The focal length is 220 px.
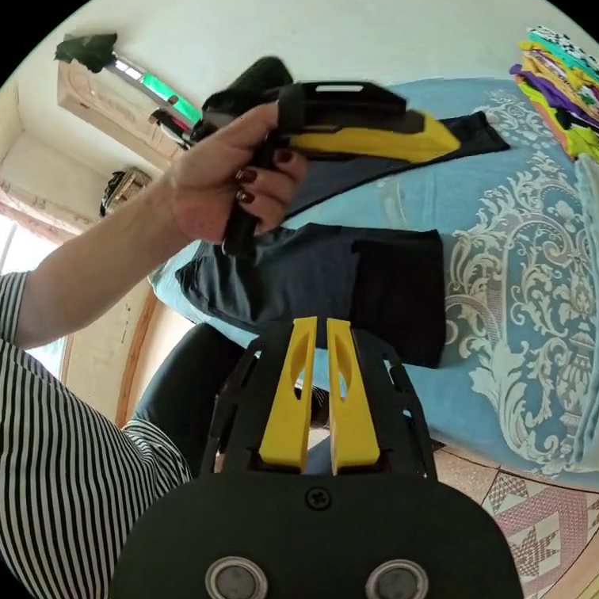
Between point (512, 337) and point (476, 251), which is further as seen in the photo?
point (476, 251)

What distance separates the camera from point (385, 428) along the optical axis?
0.06 m

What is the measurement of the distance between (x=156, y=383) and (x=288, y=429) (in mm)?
489

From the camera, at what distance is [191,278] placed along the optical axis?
657 mm

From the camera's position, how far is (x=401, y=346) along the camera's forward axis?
0.23 metres

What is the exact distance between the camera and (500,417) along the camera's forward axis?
0.453 feet

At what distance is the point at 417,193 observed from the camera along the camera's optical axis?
0.32 m

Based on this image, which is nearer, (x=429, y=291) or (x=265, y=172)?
(x=265, y=172)

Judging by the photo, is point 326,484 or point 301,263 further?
point 301,263

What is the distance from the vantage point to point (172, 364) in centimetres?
44.4

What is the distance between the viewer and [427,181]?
31.2cm

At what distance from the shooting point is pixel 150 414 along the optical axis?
0.35m

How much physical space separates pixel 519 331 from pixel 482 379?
6.9 centimetres

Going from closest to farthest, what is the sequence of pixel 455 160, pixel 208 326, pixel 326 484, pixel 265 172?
1. pixel 326 484
2. pixel 265 172
3. pixel 455 160
4. pixel 208 326

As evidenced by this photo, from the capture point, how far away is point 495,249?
8.20 inches

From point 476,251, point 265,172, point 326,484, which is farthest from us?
point 476,251

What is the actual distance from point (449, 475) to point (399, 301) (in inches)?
26.45

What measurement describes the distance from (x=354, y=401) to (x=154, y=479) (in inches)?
14.94

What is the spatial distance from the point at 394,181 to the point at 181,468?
2.054 feet

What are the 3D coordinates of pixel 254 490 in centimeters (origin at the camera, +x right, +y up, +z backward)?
(-1.2, -4.6, -4.1)

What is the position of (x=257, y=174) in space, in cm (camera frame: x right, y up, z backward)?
(-3.3, 9.7, -15.8)

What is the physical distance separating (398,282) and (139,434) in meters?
0.51

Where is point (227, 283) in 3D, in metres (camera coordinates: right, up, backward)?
(-0.172, 0.040, -0.513)
